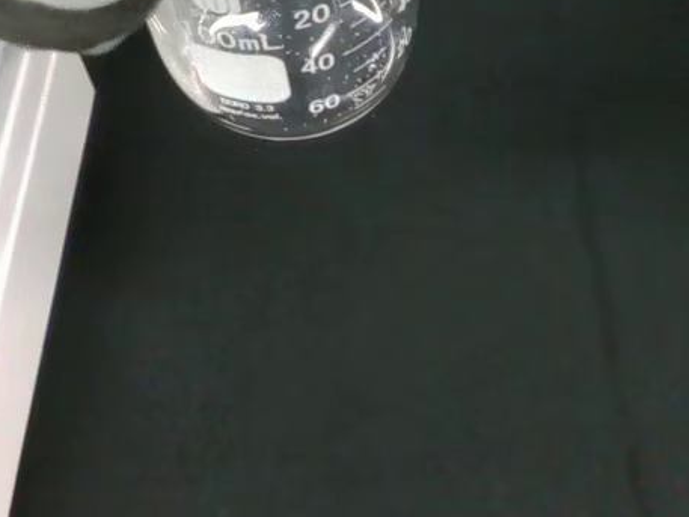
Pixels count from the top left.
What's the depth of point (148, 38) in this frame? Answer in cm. It's 41.8 cm away.
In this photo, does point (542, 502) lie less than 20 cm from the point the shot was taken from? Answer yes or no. no
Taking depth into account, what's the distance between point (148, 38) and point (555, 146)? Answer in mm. Roughly 189 mm in a straight line.
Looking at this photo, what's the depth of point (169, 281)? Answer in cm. Depth: 36.5 cm.
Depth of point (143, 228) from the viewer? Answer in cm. Estimated at 37.6 cm.
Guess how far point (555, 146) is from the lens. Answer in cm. I'd estimate 37.3 cm.
